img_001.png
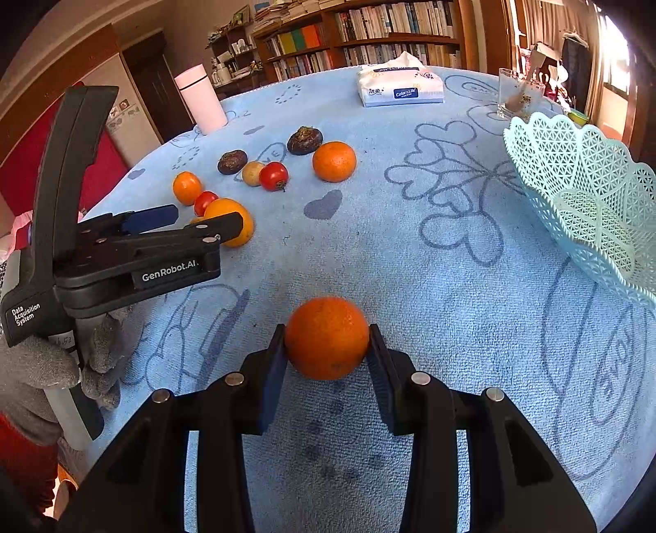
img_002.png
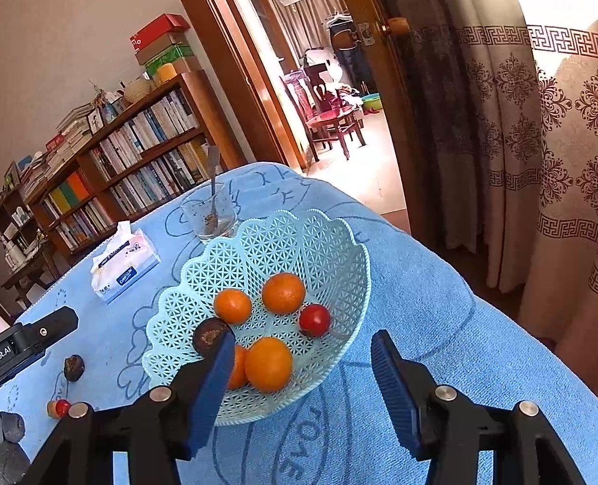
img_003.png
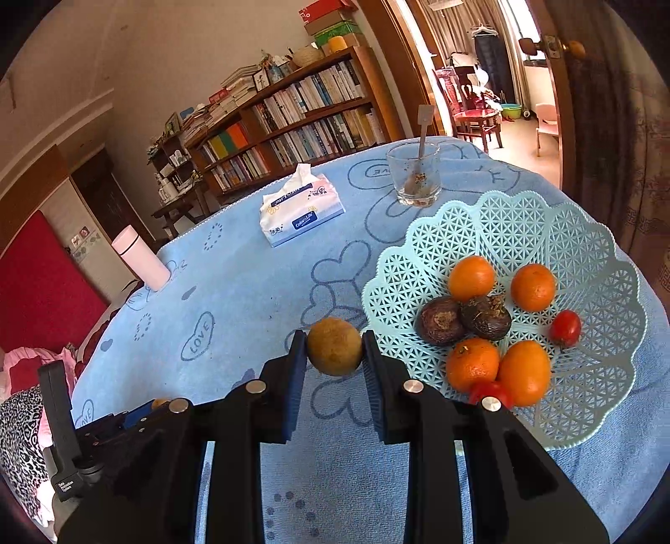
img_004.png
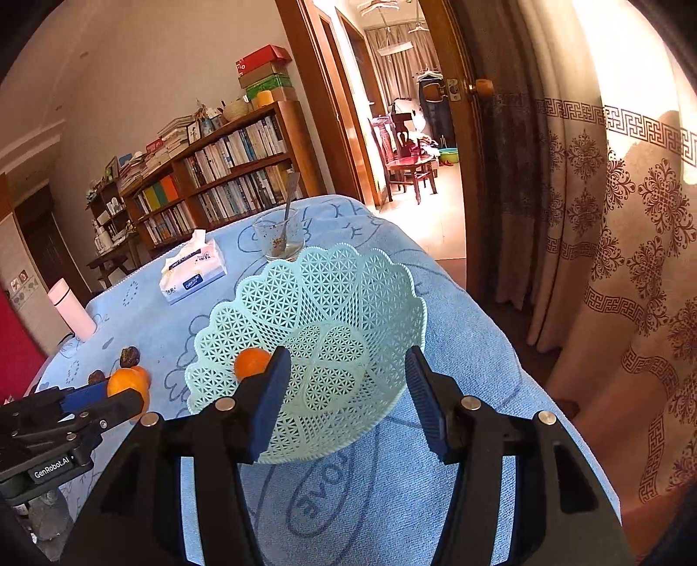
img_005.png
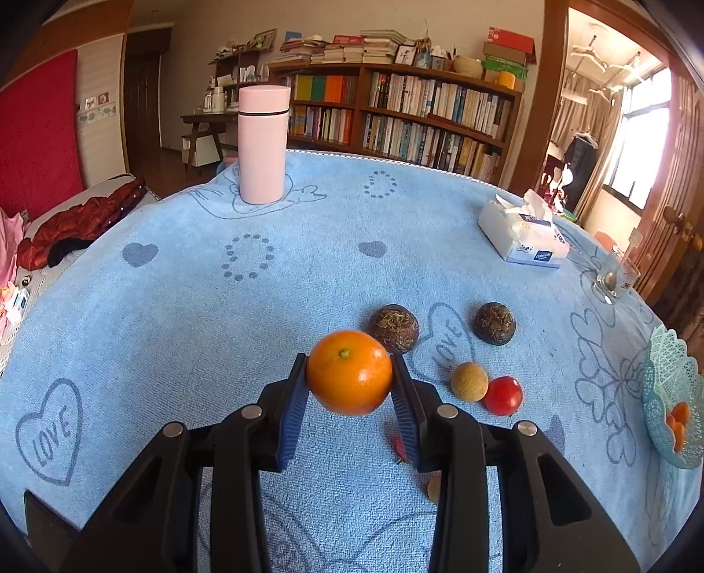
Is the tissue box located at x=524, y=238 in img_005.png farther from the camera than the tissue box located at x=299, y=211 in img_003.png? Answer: no
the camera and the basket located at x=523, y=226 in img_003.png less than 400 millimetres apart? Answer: yes
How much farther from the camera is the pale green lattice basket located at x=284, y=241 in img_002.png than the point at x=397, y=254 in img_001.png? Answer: 150 millimetres
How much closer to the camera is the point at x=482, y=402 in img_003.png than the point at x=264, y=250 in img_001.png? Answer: 122 millimetres
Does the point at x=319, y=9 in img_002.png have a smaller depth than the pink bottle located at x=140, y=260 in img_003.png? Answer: no
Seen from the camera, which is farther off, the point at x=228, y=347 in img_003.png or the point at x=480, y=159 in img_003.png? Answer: the point at x=480, y=159 in img_003.png
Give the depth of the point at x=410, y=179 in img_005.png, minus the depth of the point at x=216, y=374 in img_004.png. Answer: 179 millimetres
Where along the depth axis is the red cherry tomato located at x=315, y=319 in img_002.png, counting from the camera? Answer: about 227 millimetres
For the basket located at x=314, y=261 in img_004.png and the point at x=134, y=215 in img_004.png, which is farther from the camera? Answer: the point at x=134, y=215 in img_004.png
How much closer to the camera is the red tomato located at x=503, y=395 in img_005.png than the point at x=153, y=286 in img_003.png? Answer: 337 millimetres
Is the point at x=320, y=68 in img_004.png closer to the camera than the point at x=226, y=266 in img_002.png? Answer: no
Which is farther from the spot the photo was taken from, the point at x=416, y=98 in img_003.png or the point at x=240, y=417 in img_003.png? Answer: the point at x=416, y=98 in img_003.png
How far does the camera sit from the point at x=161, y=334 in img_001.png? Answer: about 159 millimetres
